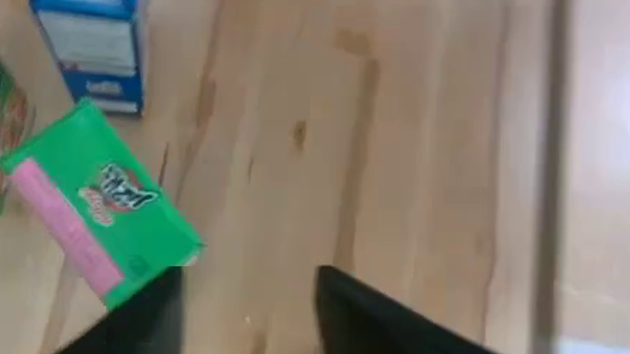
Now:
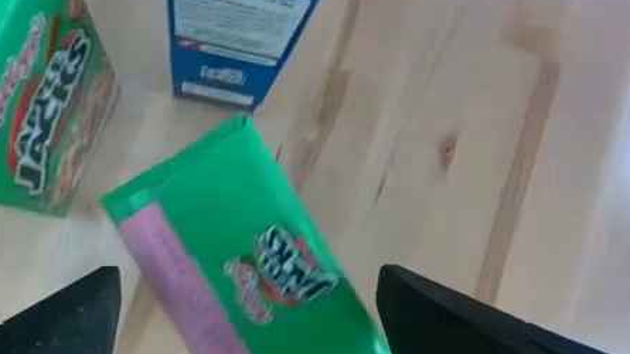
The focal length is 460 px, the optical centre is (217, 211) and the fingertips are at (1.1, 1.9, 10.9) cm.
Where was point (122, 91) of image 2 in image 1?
[37, 115]
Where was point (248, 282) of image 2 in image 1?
[96, 200]
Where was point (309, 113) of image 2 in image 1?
[187, 115]
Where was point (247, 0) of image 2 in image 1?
[92, 28]
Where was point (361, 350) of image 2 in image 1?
[176, 236]
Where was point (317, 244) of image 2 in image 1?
[144, 176]
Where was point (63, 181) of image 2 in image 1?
out of view
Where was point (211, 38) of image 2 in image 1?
[83, 59]
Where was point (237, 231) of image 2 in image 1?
[86, 170]
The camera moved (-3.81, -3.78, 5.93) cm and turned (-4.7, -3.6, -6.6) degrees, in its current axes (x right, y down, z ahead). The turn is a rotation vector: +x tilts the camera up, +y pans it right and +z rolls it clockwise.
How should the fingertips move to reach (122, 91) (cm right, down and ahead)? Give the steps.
Same point in image 1: (37, 115)
Lens distortion: small
Without the rotation = (37, 115) rotated by (4.7, 3.6, 6.6) degrees = (80, 59)
Disparity in x = 80 - 122 = -42 px
Pixels from centre = 80 - 217 = -137 px
Depth = (focal length * move right - pixels from centre * move ahead) / disparity = (460 * (-3.81) - (-137) * 5.93) / (-42) = (-1752.6 - (-812.41)) / (-42) = -940.19 / (-42) = 22.4 cm
Right of the camera = (x - centre x) * depth / focal length = (122 - 217) * 22.4 / 460 = -4.6 cm
Down from the camera = (y - centre y) * depth / focal length = (91 - 211) * 22.4 / 460 = -5.8 cm
From the fingertips = (right, down, depth) - fingertips = (-4.6, -5.8, 22.4) - (1.1, 1.9, 10.9) = (-5.7, -7.7, 11.5) cm
Between the fingers? no
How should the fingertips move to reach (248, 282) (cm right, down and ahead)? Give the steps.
Same point in image 1: (96, 200)
Lens distortion: small
Without the rotation = (96, 200) rotated by (4.7, 3.6, 6.6) degrees = (130, 150)
Disparity in y = 150 - 282 = -132 px
Pixels from centre = 150 - 211 = -61 px
Depth = (focal length * move down - pixels from centre * move ahead) / disparity = (460 * (-3.78) - (-61) * 5.93) / (-132) = (-1738.8 - (-361.73)) / (-132) = -1377.07 / (-132) = 10.4 cm
Right of the camera = (x - centre x) * depth / focal length = (248 - 217) * 10.4 / 460 = 0.7 cm
Down from the camera = (y - centre y) * depth / focal length = (282 - 211) * 10.4 / 460 = 1.6 cm
From the fingertips = (right, down, depth) - fingertips = (0.7, 1.6, 10.4) - (1.1, 1.9, 10.9) = (-0.4, -0.3, -0.5) cm
Between the fingers? yes
